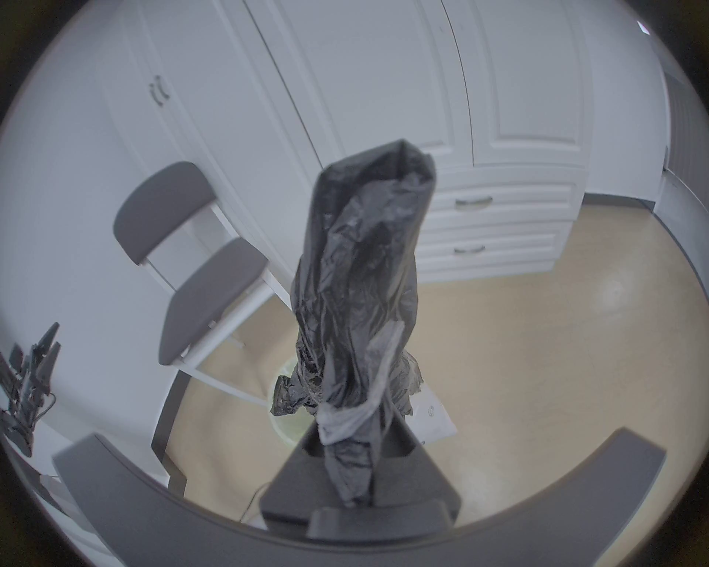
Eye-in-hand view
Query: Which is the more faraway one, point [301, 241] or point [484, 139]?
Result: Point [301, 241].
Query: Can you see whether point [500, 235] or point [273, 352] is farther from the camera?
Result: Point [273, 352].
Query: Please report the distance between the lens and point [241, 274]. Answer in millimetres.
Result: 414 mm.
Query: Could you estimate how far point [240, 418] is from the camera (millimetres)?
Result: 603 mm.
